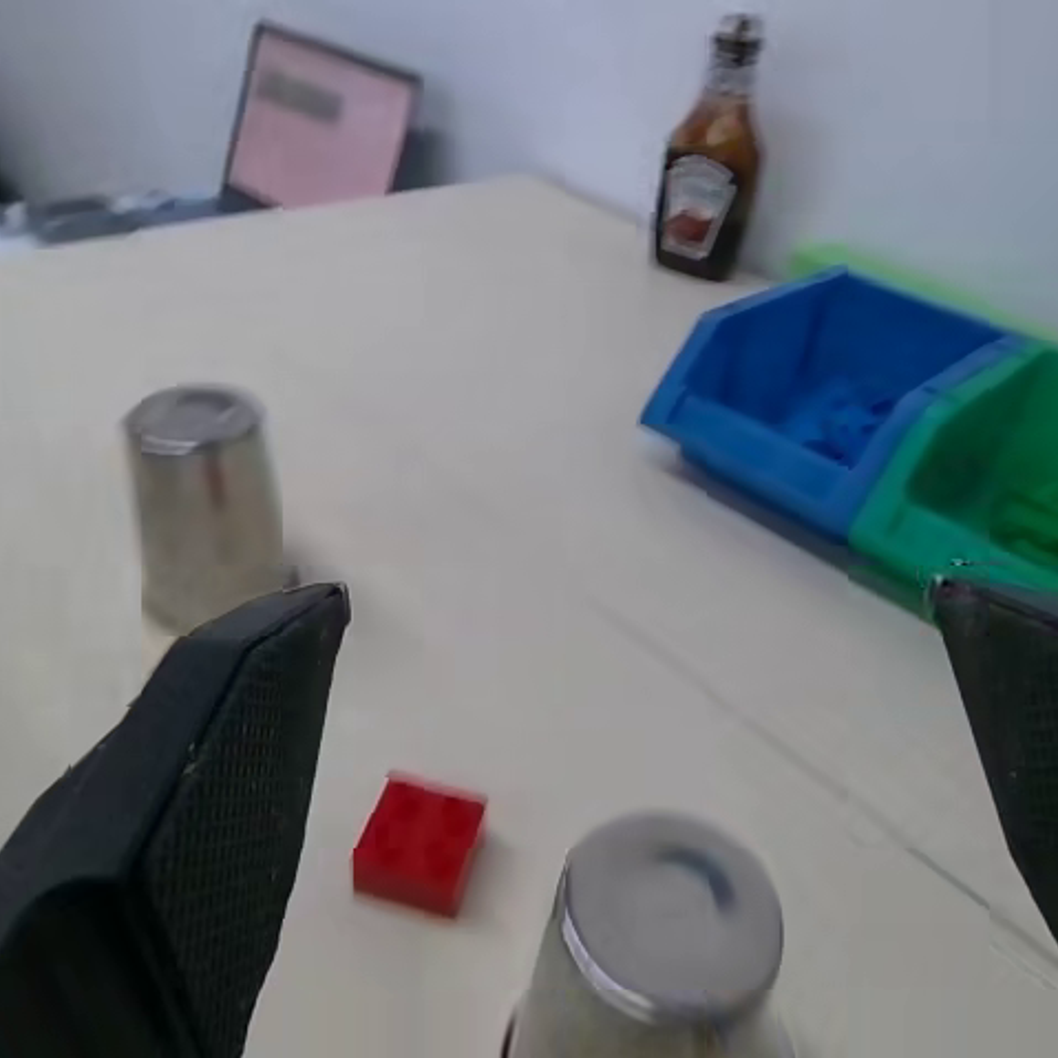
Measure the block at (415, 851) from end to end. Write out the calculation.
Physical span ≈ 3.5 cm
Opposite edges: (400, 904), (434, 785)
Span in the image = √((434 − 400)² + (904 − 785)²) = 124 px
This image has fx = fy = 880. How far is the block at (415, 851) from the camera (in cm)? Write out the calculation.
Distance from the camera = focal length × physical span / span in the image = 880 × 3.5 / 124 = 24.8 cm
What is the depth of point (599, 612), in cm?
37.5
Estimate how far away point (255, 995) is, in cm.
7.4
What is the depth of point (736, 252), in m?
0.716
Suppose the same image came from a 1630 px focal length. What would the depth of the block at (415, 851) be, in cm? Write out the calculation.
Distance from the camera = focal length × physical span / span in the image = 1630 × 3.5 / 124 = 46.0 cm
